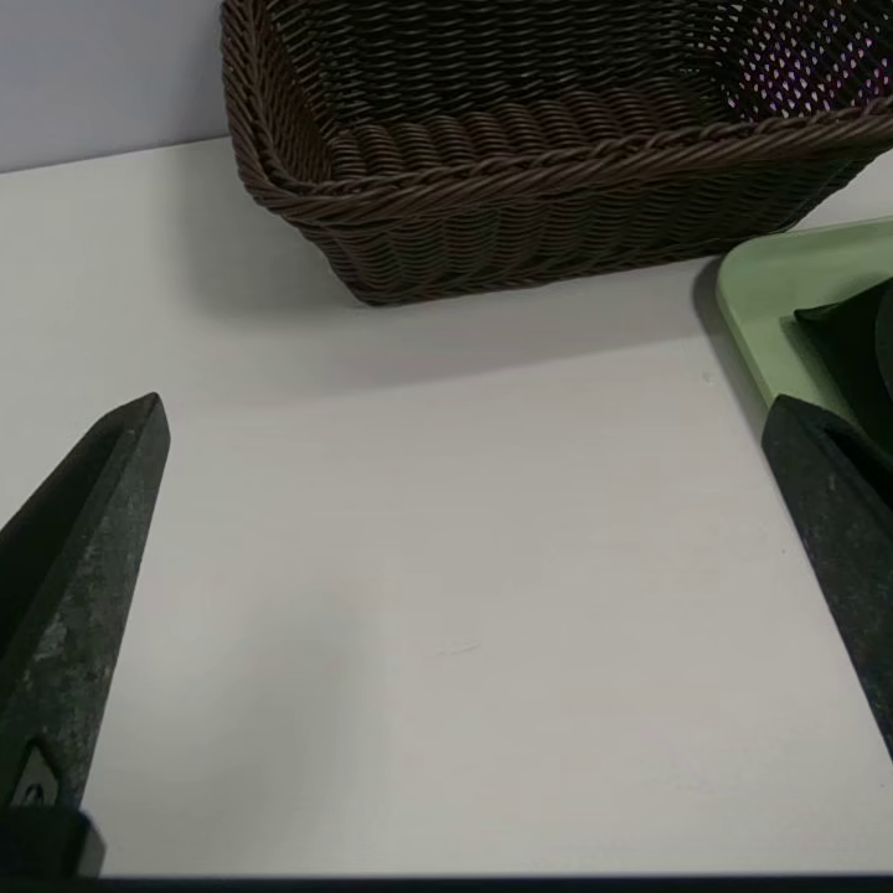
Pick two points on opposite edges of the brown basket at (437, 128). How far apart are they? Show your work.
Physical size ≈ 25.7 cm
Edges: (236, 151), (882, 151)
Apparent size = 882 - 236 = 646 px
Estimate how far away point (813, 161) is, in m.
0.318
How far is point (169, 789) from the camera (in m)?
0.288
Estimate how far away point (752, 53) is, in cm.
42.4
